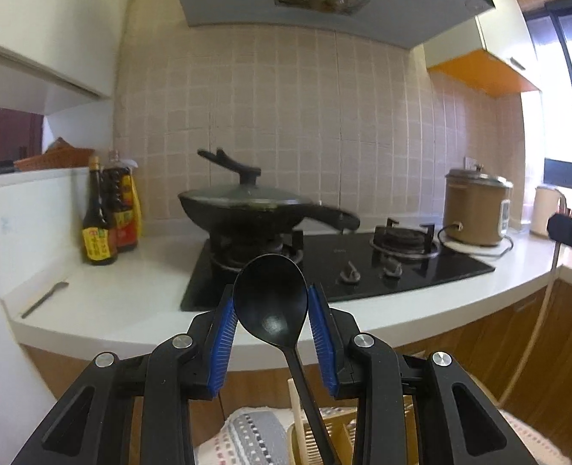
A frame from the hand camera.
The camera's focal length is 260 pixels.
(1) Distance to the spot at pixel (493, 157) exceeds distance to the spot at pixel (474, 217) by how much? I need it in inches. Just the number.
Solution: 12.6
(2) What's the camera depth reading for the spot at pixel (435, 327)? I need it in inches. Just the number.
Solution: 15.1
(3) How far do you reckon the spot at pixel (474, 217) is from the spot at pixel (435, 327)? I need it in inches. Just the number.
Solution: 20.6
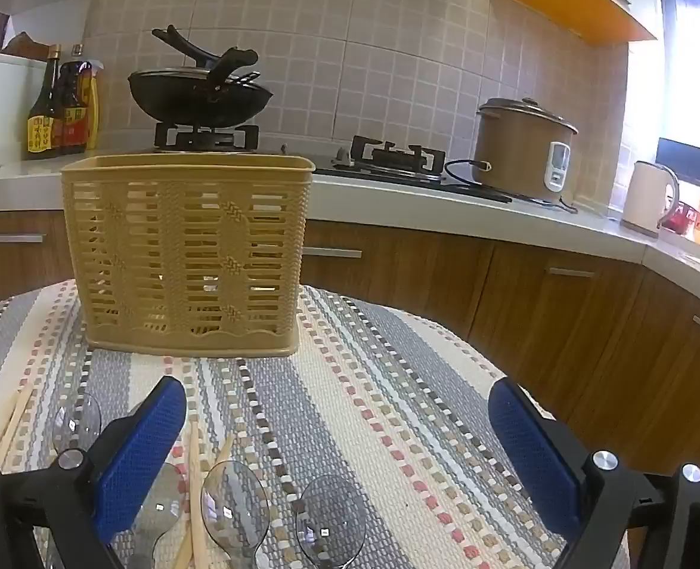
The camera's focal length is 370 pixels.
(4) Distance to the spot at pixel (164, 324) exceeds distance to the spot at pixel (248, 509) by how much? I need it in inches. Just the number.
Solution: 3.6
(5) What's the camera depth reading for the spot at pixel (138, 78)? I need it in inches. Just the number.
Solution: 20.5
(6) How far do you reckon the spot at pixel (164, 324) is from the spot at pixel (536, 519)? I need it in inches. Just the number.
Solution: 11.2
